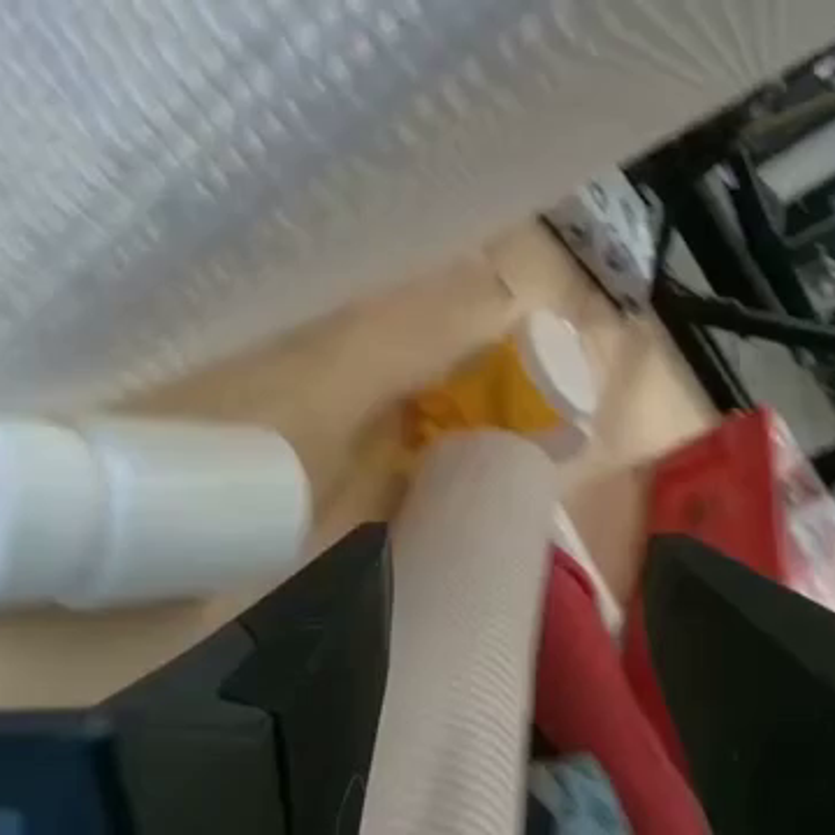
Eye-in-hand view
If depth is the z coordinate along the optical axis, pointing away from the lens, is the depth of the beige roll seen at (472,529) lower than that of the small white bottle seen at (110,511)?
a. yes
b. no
b. no
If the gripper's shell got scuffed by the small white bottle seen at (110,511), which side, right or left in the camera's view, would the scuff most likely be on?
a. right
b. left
b. left
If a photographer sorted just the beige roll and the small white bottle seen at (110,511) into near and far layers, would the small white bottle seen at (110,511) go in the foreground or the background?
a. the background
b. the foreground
b. the foreground
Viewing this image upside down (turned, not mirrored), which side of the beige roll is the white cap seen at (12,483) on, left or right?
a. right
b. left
a. right
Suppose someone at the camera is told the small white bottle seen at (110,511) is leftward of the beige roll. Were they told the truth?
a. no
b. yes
b. yes
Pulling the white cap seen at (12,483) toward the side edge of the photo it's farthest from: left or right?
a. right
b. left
a. right
